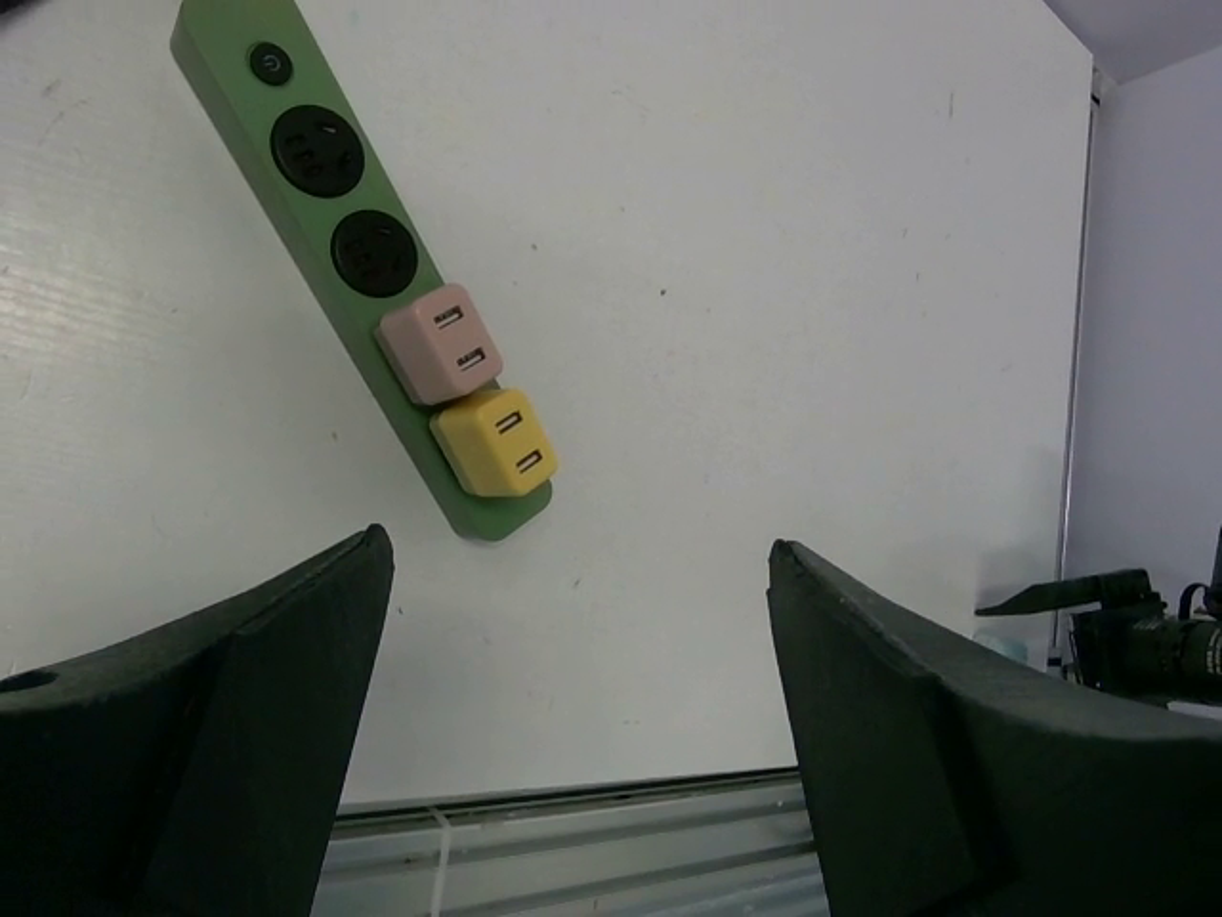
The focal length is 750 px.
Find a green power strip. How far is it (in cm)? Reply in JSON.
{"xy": [252, 62], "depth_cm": 28.5}
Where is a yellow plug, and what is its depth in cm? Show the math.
Position in the image: (489, 434)
Endpoints: (470, 395), (520, 496)
Size in the image = √((520 - 470)² + (496 - 395)²) = 113 px
Physical size ≈ 4.5 cm
Depth = focal length × physical size / size in the image = 750 × 4.5 / 113 = 29.9 cm
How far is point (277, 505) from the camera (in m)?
0.321
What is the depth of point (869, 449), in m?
0.551
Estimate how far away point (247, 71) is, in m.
0.286
